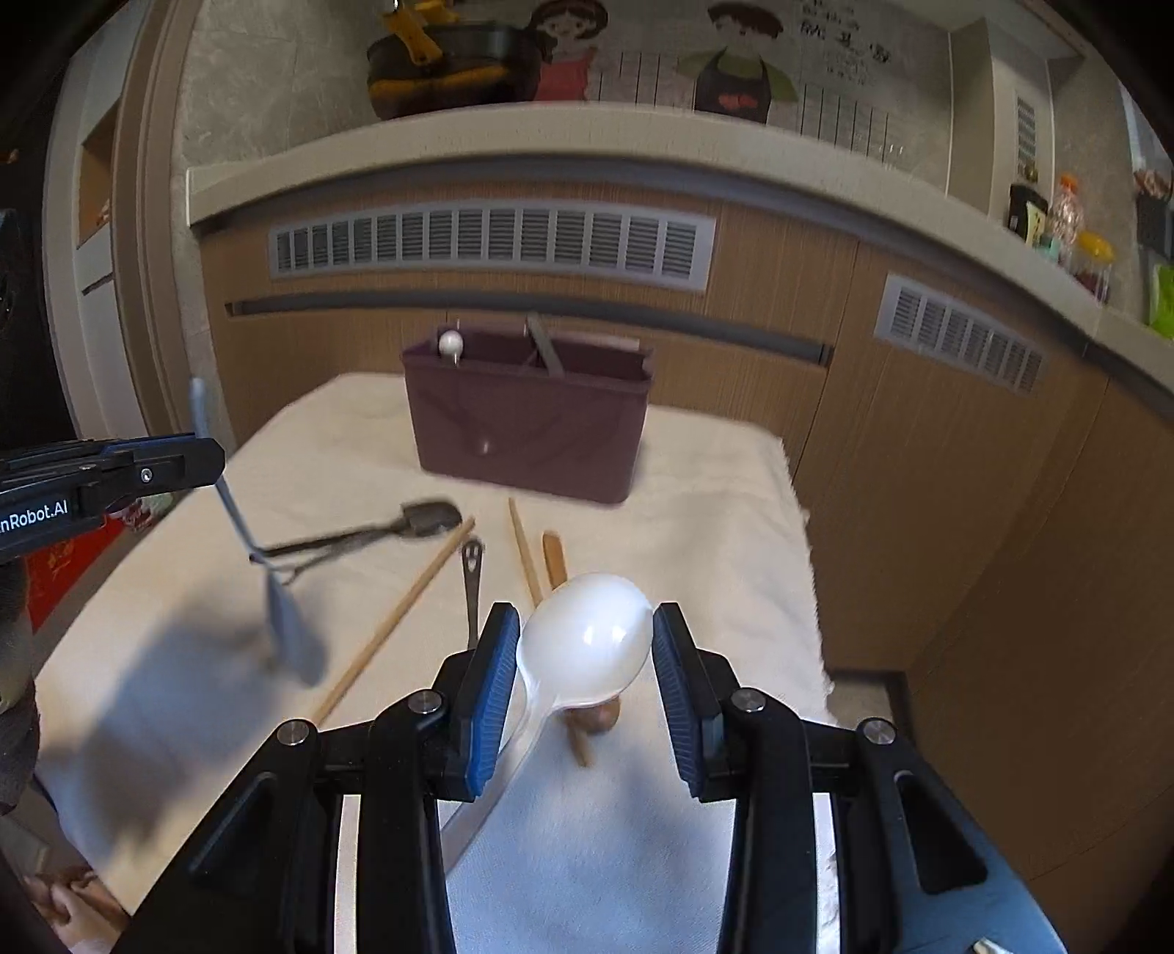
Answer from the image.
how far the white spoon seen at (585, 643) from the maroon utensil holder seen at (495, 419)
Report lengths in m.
Approx. 0.237 m.
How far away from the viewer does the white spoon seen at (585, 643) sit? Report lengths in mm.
Approx. 111 mm.
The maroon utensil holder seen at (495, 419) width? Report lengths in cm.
Approx. 12.1 cm.
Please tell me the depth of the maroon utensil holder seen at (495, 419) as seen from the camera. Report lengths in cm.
Approx. 32.0 cm.
